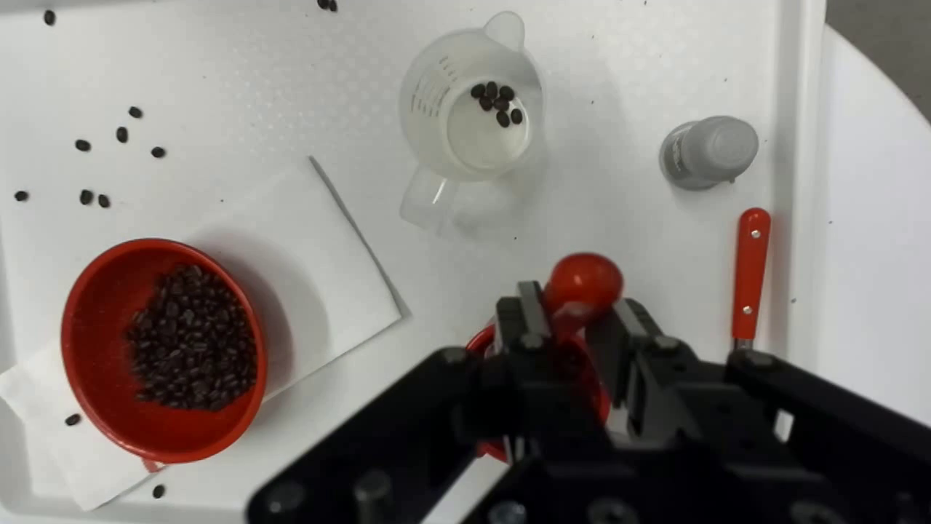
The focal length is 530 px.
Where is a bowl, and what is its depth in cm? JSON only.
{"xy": [109, 327], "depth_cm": 39.6}
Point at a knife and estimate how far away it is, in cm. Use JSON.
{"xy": [752, 268], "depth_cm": 34.9}
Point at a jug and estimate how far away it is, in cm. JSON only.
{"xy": [465, 146], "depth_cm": 37.9}
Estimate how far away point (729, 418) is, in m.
0.10
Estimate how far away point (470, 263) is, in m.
0.39
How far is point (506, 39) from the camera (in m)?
0.30
